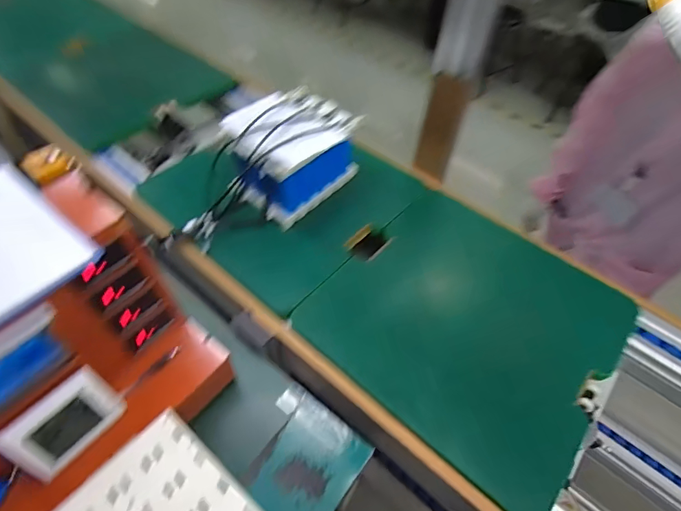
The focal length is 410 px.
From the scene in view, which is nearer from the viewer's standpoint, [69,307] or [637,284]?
[69,307]

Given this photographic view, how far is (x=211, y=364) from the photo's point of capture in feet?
2.282

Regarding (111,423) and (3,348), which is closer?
(3,348)

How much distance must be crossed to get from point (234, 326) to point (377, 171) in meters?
0.504

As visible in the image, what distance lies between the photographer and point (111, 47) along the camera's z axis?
1483mm

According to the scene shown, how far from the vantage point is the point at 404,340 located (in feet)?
2.931

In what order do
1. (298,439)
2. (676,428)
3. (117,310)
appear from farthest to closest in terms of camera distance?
(676,428)
(298,439)
(117,310)

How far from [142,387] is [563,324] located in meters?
0.763

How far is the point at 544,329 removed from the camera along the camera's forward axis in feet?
2.711

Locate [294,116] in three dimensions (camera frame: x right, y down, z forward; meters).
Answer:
(-0.093, -0.284, 0.846)

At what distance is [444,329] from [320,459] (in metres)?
0.384

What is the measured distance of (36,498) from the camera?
537mm

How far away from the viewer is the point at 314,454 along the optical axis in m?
0.653

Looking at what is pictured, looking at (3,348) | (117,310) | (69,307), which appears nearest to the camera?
(3,348)

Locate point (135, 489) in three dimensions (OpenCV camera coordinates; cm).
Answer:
(-23.1, 26.4, 47.3)

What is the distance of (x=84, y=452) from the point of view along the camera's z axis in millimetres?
561

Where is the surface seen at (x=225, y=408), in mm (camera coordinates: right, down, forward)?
(-193, 255, 699)

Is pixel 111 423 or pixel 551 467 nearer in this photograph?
pixel 111 423

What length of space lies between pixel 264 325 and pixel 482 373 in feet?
1.500

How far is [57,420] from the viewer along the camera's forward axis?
529 millimetres

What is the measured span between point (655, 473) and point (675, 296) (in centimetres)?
47.1

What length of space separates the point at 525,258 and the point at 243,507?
690mm

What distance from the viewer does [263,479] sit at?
0.626m
